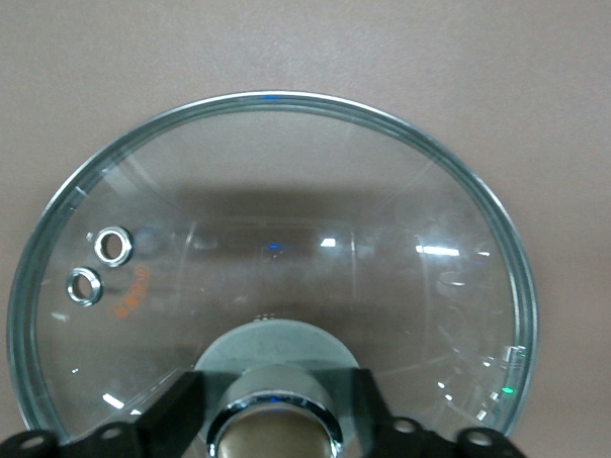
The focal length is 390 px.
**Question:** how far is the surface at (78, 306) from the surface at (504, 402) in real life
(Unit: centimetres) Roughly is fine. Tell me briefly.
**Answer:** Roughly 21cm.

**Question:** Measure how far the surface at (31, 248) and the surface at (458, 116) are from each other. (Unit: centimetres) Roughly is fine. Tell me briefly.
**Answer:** roughly 20cm

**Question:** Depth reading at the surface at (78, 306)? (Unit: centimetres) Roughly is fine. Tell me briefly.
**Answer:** Maybe 18cm.

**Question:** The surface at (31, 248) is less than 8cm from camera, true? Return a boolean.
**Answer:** False

